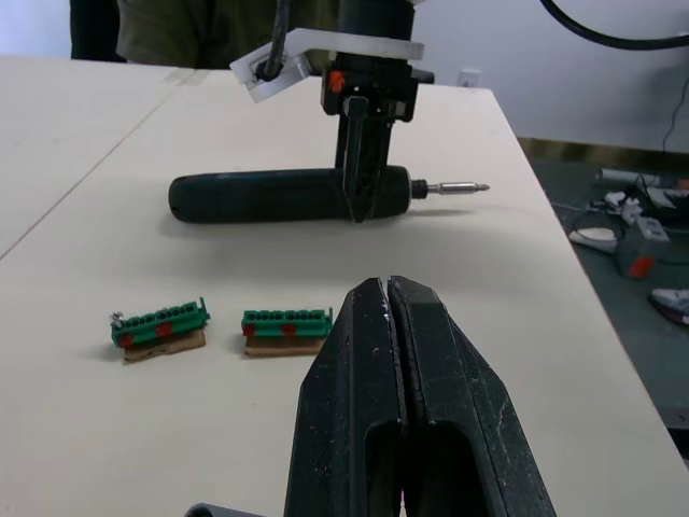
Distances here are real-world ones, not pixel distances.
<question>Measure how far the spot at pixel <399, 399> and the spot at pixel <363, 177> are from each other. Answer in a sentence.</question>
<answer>Between the spot at pixel <399, 399> and the spot at pixel <363, 177>, the distance is 20.0cm.</answer>
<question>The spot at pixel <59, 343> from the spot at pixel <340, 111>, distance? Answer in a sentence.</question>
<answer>Taking depth into account, the spot at pixel <59, 343> and the spot at pixel <340, 111> are 19.1cm apart.</answer>
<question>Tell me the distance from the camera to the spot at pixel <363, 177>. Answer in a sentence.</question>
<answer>Along the camera's viewing axis, the spot at pixel <363, 177> is 24.9cm out.</answer>
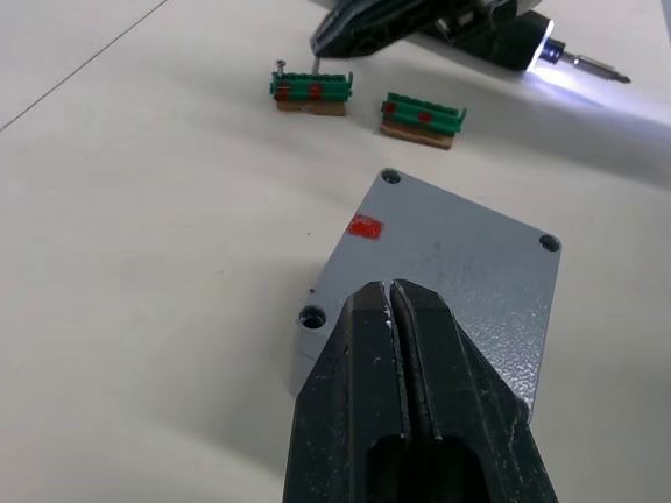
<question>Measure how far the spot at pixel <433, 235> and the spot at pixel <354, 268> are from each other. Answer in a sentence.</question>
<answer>Between the spot at pixel <433, 235> and the spot at pixel <354, 268>, the distance is 3.1cm.</answer>
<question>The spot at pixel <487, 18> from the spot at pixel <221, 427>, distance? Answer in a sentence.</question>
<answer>Taking depth into account, the spot at pixel <487, 18> and the spot at pixel <221, 427> are 23.4cm apart.</answer>
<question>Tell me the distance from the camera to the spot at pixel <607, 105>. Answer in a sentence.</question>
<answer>Along the camera's viewing axis, the spot at pixel <607, 105> is 32.1cm out.</answer>
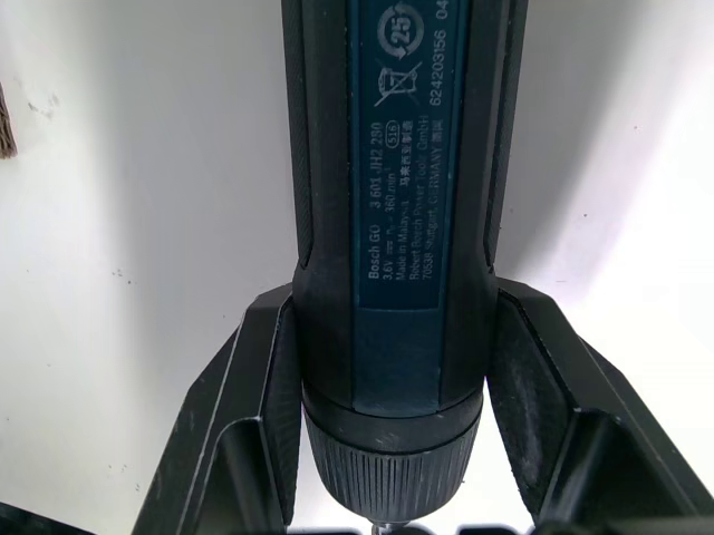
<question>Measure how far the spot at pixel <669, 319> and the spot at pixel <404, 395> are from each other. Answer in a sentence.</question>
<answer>Between the spot at pixel <669, 319> and the spot at pixel <404, 395>, the distance is 8.2cm.</answer>
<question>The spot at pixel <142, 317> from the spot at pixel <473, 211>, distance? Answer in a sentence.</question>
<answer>Taking depth into account, the spot at pixel <142, 317> and the spot at pixel <473, 211> are 11.3cm apart.</answer>
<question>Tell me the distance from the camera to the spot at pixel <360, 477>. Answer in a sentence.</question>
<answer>Along the camera's viewing axis, the spot at pixel <360, 477> is 8.6cm out.</answer>
